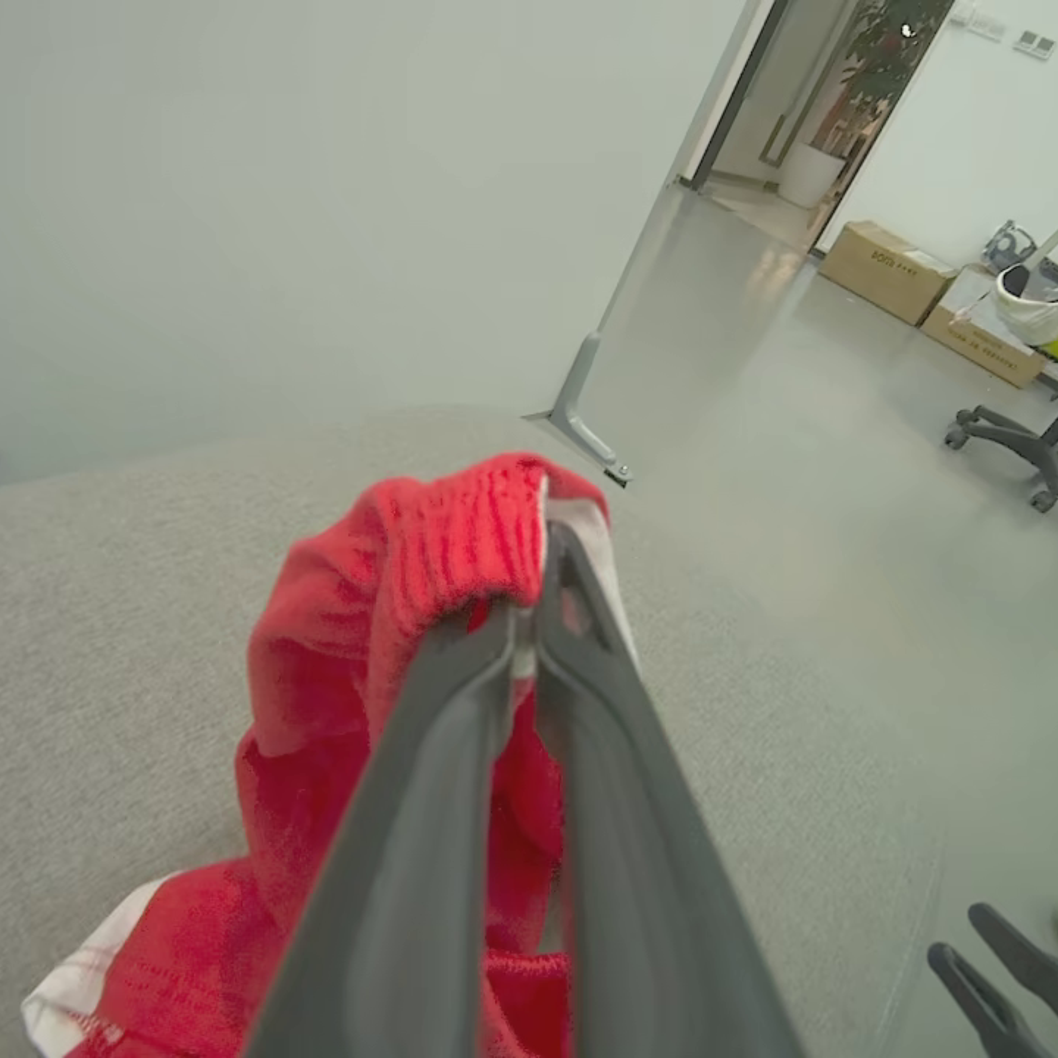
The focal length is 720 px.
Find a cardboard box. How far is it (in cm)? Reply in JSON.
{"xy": [876, 266], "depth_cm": 319.5}
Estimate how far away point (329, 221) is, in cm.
76.9
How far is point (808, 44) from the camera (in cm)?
399.3
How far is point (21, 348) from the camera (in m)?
0.63
